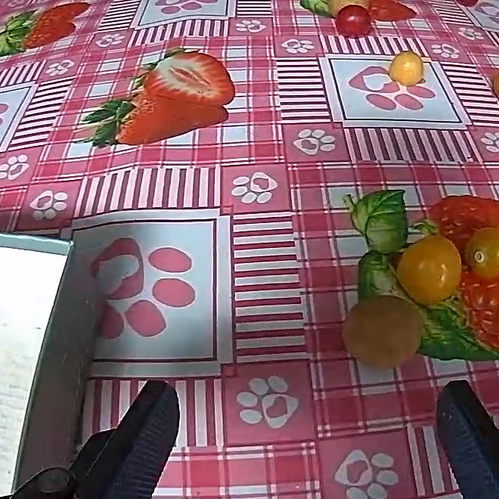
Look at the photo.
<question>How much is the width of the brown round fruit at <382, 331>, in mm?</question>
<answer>Somewhere near 26 millimetres.</answer>
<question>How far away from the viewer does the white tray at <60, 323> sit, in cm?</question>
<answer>12.3 centimetres from the camera.</answer>
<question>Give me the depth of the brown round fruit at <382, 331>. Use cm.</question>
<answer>Close to 14.5 centimetres.</answer>
